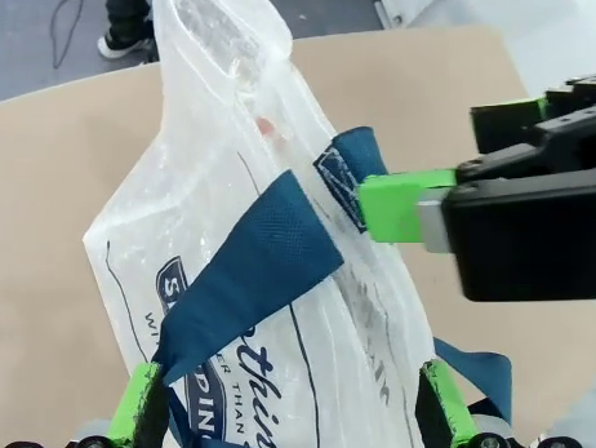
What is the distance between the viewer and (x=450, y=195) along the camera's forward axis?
4.44 inches

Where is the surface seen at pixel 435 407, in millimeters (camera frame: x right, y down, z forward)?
(36, 48, 113)

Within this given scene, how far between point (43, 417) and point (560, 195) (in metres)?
0.415

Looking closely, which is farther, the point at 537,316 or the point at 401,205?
the point at 537,316

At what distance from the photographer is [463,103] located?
60.0 centimetres

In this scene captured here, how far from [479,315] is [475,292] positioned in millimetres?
461

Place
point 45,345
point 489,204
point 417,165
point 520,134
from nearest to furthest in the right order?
point 489,204 → point 520,134 → point 45,345 → point 417,165

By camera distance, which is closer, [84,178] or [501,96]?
[84,178]

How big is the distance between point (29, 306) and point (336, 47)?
44.0 centimetres

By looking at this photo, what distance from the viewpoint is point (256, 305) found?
6.00 inches

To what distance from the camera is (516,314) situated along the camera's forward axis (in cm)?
55.8

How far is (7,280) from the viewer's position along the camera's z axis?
0.359 metres

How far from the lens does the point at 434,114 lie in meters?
0.573

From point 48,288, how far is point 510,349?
0.531m

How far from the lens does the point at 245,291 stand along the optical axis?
152 mm

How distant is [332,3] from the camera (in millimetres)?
1696

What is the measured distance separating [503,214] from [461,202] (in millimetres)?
11

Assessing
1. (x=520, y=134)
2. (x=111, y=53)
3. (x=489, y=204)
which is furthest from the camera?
(x=111, y=53)

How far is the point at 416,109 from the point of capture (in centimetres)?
56.3

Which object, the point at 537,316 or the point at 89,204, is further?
the point at 537,316

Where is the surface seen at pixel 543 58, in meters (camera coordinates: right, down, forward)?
(0.684, -0.463, 1.126)

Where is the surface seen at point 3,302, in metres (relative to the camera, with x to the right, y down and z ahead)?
(-0.261, 0.069, 0.354)

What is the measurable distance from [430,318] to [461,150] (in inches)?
8.80
